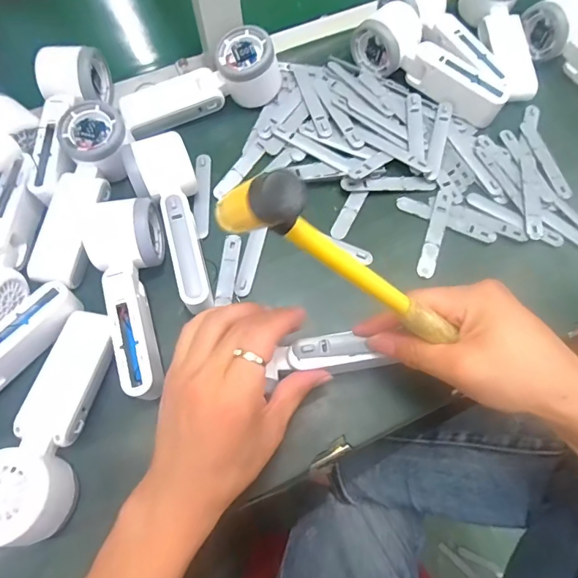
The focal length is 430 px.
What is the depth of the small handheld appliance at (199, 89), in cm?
43.7
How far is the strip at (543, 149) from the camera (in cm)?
44.0
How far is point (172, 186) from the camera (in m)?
0.35
